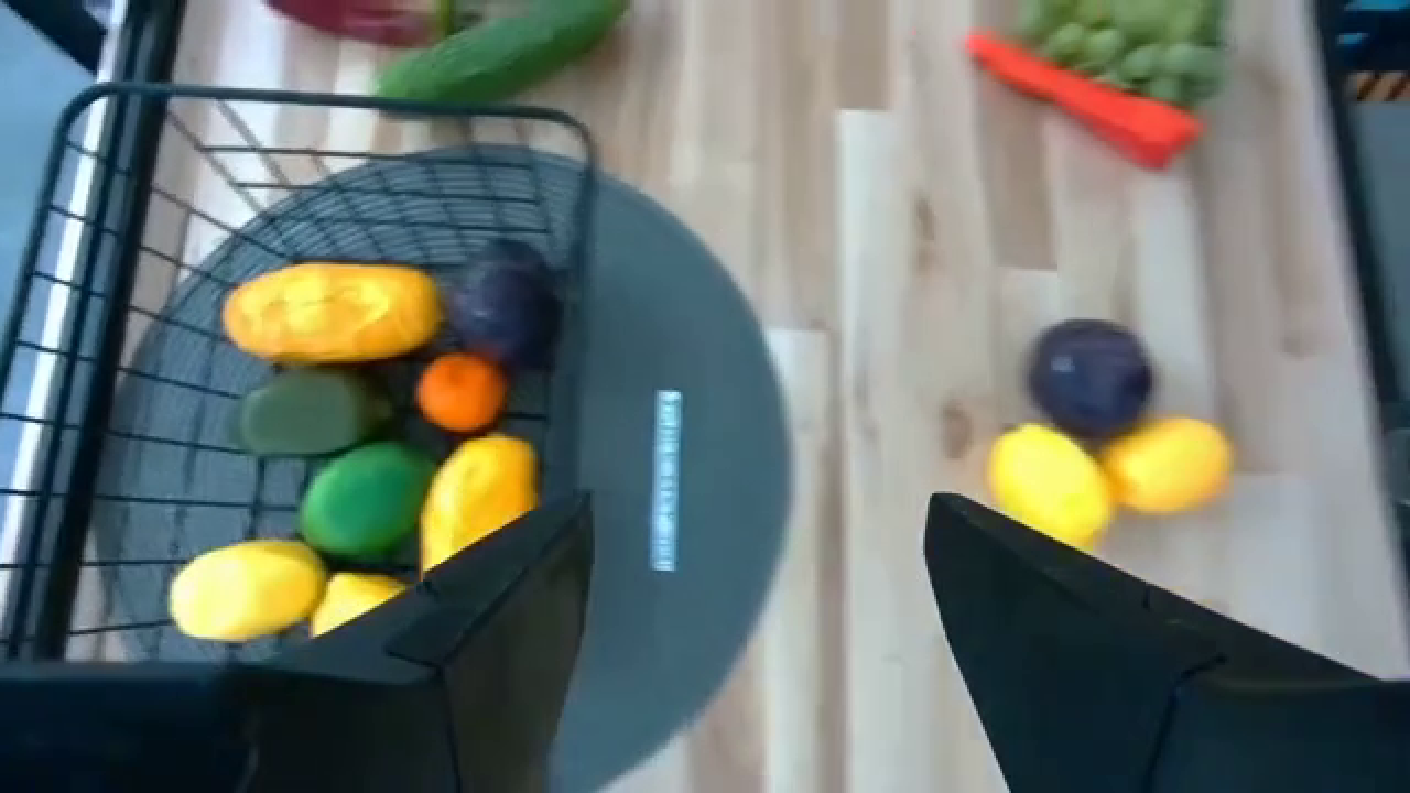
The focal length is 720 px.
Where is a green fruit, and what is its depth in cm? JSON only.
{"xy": [364, 496], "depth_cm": 34.0}
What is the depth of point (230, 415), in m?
0.39
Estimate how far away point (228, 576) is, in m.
0.33
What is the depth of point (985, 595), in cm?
8.8
